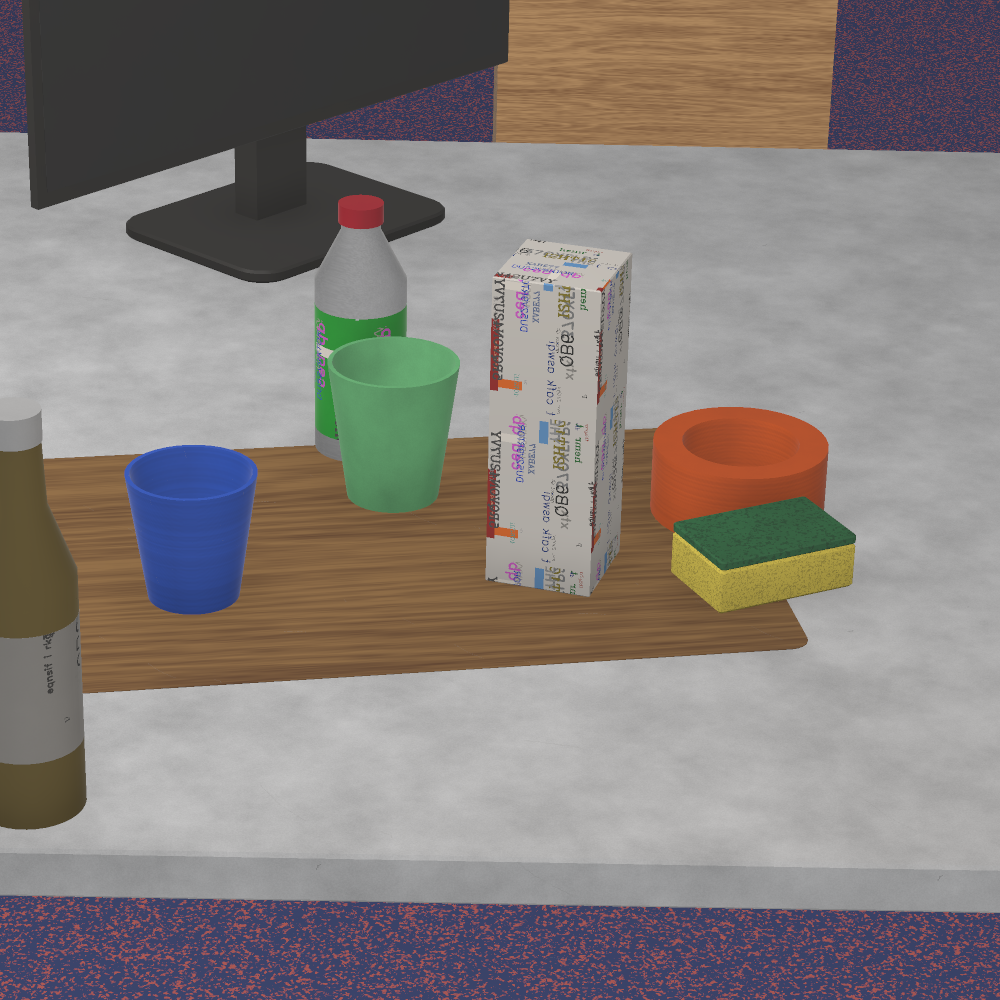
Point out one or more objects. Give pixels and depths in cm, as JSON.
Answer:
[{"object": "cup", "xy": [393, 419], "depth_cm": 197.0}, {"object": "monitor", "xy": [243, 95], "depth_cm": 239.5}]

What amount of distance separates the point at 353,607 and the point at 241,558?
2.93 inches

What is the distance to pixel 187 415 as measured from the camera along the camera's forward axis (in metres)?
2.14

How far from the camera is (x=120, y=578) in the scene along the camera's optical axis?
1916 mm

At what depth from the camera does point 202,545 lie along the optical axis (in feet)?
6.06

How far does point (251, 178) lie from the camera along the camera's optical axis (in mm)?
2454

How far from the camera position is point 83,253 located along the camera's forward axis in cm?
241.8

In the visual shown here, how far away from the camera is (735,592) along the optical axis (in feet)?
6.19

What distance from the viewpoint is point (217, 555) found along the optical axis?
185.6 cm

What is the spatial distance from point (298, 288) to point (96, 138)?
192mm

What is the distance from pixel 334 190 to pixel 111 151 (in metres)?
0.27

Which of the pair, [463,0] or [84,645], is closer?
[84,645]

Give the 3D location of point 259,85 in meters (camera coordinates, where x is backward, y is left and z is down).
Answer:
(-2.405, 0.186, -0.321)

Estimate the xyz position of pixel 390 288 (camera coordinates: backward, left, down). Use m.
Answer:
(-2.033, 0.072, -0.139)

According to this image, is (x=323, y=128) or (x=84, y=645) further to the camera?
(x=323, y=128)

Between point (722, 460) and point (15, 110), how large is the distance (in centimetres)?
338.9

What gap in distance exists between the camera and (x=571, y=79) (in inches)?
150.18

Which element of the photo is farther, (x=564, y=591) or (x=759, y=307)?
(x=759, y=307)
